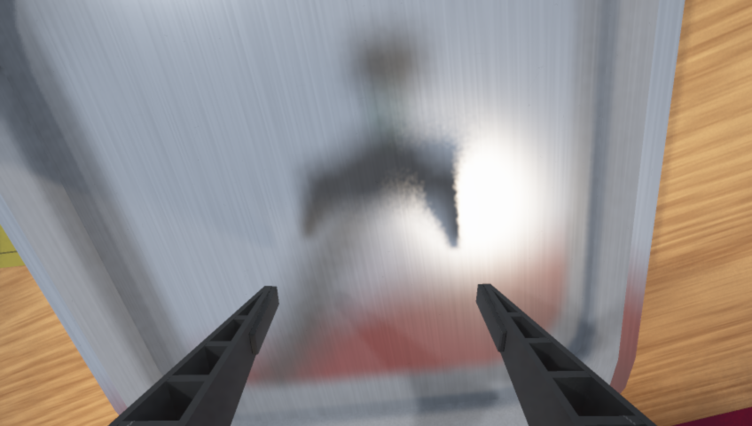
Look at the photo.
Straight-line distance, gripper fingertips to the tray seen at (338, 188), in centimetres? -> 4.9
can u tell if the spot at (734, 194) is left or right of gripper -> right
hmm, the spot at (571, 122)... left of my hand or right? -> right
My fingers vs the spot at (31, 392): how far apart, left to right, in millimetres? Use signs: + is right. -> -212
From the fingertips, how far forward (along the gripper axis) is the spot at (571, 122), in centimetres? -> 2.6
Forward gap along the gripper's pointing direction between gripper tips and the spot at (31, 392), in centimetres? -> 4.1
